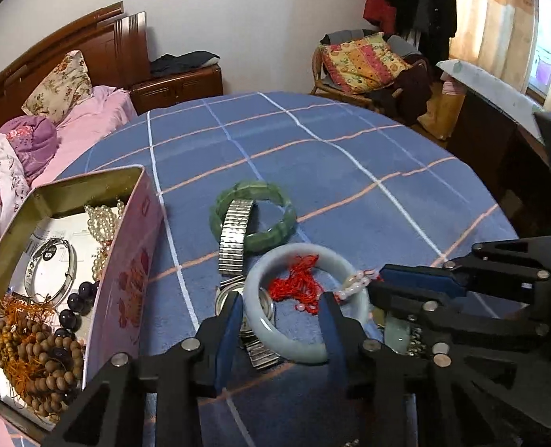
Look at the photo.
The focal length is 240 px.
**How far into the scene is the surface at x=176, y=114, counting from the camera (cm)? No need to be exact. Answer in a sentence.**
The camera is 31cm from the surface at x=176, y=114.

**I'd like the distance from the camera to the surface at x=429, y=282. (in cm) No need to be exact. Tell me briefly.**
Around 12cm.

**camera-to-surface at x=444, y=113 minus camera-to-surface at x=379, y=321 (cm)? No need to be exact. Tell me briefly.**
by 131cm

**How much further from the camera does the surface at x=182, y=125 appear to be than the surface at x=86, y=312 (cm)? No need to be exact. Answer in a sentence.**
That's about 17cm.

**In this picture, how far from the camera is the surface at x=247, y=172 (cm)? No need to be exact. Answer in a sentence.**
I'd estimate 22cm.

